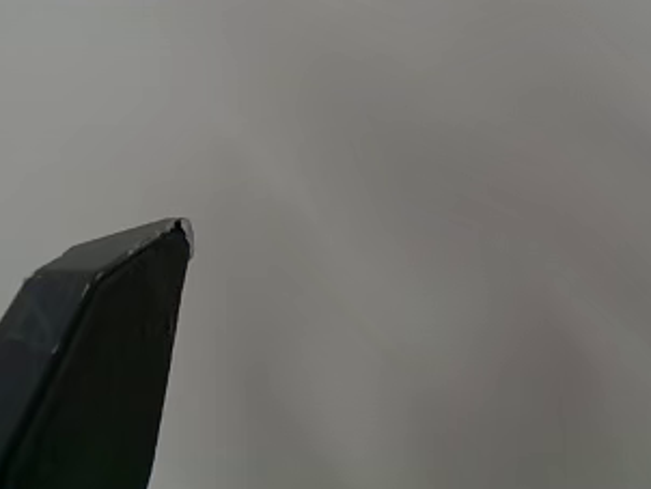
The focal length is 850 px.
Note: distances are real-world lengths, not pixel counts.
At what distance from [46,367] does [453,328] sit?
0.265ft

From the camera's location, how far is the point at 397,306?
0.142 metres

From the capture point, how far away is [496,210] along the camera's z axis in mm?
141

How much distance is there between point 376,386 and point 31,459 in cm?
8.0

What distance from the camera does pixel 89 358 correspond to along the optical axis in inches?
2.87

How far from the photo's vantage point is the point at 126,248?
3.39 inches

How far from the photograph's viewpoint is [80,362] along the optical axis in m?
0.072

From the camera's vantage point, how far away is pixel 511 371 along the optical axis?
0.421ft

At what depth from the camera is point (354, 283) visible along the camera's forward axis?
0.481 feet

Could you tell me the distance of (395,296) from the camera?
0.470ft

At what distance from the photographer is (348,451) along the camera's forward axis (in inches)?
5.28

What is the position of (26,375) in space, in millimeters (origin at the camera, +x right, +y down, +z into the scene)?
(-23, 10, 67)

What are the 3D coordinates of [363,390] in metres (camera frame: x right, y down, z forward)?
(0.006, 0.024, 0.138)

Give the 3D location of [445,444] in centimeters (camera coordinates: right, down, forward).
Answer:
(1.8, 3.0, 12.9)

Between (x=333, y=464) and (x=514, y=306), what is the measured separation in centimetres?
3.7
